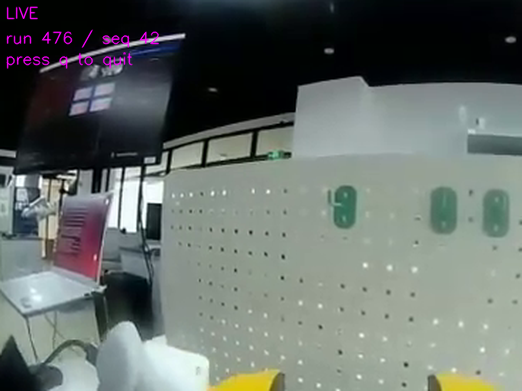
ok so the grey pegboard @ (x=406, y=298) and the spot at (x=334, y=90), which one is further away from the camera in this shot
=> spot at (x=334, y=90)
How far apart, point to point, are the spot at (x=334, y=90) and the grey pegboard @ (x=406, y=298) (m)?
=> 3.09
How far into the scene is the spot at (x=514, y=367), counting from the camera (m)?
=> 0.17
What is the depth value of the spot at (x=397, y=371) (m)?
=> 0.25
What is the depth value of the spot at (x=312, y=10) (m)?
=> 2.23
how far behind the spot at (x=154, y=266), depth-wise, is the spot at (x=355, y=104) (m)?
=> 0.40
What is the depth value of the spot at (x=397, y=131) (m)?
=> 2.64
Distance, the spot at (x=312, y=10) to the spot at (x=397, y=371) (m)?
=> 2.67
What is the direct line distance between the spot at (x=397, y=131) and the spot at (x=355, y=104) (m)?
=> 0.53
